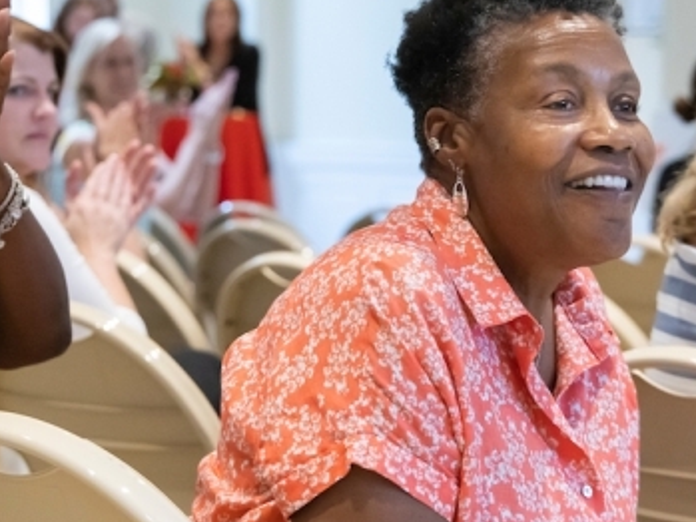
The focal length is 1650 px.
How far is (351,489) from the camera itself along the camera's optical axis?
1.22 metres

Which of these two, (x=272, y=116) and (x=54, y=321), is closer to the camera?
(x=54, y=321)

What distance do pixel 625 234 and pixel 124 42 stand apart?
3.36 m

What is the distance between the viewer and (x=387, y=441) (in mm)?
1240

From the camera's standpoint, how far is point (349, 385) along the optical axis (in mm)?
1255

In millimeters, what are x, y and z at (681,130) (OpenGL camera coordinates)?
(1289, 505, -6366)

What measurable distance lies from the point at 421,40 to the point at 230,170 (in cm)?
682

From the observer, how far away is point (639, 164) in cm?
144

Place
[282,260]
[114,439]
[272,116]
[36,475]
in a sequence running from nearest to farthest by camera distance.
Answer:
[36,475]
[114,439]
[282,260]
[272,116]

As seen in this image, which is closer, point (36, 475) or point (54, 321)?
point (36, 475)

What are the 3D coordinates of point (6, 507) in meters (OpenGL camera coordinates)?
(-0.23, -0.17, -1.14)

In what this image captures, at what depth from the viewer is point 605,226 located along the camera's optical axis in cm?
140

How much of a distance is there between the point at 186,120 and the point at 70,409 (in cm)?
584

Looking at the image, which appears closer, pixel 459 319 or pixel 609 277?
pixel 459 319

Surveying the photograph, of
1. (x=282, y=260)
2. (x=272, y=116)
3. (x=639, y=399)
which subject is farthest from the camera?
(x=272, y=116)

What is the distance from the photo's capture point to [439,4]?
1.46 metres

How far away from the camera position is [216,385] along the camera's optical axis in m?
2.75

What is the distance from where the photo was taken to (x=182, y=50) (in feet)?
25.8

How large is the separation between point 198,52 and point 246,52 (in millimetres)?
359

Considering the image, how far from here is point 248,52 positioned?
864 cm

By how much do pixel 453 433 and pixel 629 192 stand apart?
292mm

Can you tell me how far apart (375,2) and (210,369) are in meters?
6.30

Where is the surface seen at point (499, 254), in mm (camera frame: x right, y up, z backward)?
(132, 6, -1436)
